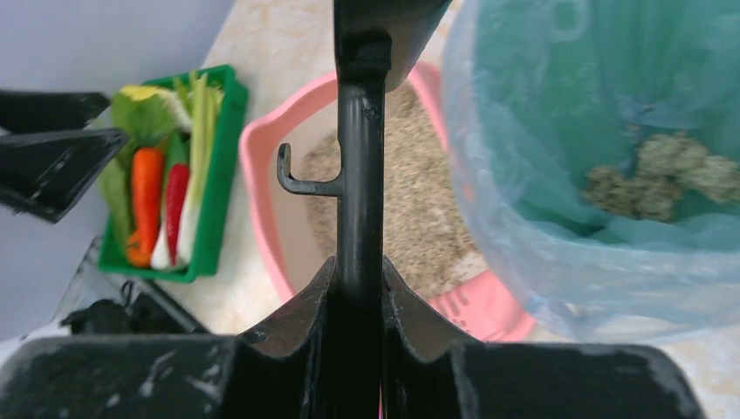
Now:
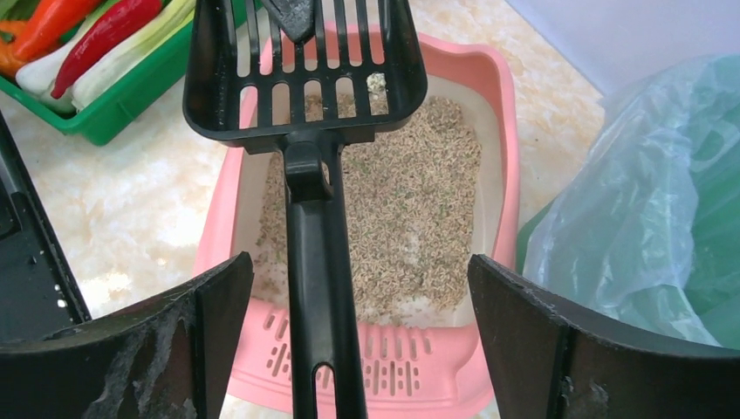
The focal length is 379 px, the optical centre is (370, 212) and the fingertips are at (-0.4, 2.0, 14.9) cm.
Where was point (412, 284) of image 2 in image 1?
[451, 249]
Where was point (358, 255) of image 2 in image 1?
[400, 250]
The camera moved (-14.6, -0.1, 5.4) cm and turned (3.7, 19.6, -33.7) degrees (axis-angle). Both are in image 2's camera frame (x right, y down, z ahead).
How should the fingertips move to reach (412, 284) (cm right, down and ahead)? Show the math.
Match in image 1: (451, 249)
Lens distortion: small
With the camera's turn undone = (451, 249) rotated by (-3.7, -19.6, 33.7) degrees = (286, 274)
Parallax in x = 286 - 412 = -126 px
Pixels from centre = 286 - 370 = -84 px
Depth = (focal length · move right - pixels from centre · move ahead) / parallax = (379 · (-14.6) - (-84) · 5.4) / (-126) = (-5533.4 - (-453.6)) / (-126) = -5079.8 / (-126) = 40.3 cm
Right of the camera = (x - centre x) · depth / focal length = (412 - 370) · 40.3 / 379 = 4.5 cm
Down from the camera = (y - centre y) · depth / focal length = (284 - 212) · 40.3 / 379 = 7.7 cm
Offset = (right, down, depth) - fingertips = (4.5, 7.7, 40.3) - (-0.4, 2.0, 14.9) = (4.9, 5.7, 25.4) cm
Between the fingers? no
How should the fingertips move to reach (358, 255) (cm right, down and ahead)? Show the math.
Match in image 1: (400, 250)
Lens distortion: small
With the camera's turn undone = (400, 250) rotated by (-3.7, -19.6, 33.7) degrees = (240, 248)
Parallax in x = 240 - 358 = -118 px
Pixels from centre = 240 - 370 = -130 px
Depth = (focal length · move right - pixels from centre · move ahead) / parallax = (379 · (-14.6) - (-130) · 5.4) / (-118) = (-5533.4 - (-702)) / (-118) = -4831.4 / (-118) = 40.9 cm
Right of the camera = (x - centre x) · depth / focal length = (358 - 370) · 40.9 / 379 = -1.3 cm
Down from the camera = (y - centre y) · depth / focal length = (255 - 212) · 40.9 / 379 = 4.6 cm
Offset = (right, down, depth) - fingertips = (-1.3, 4.6, 40.9) - (-0.4, 2.0, 14.9) = (-0.9, 2.6, 26.0) cm
Between the fingers? no
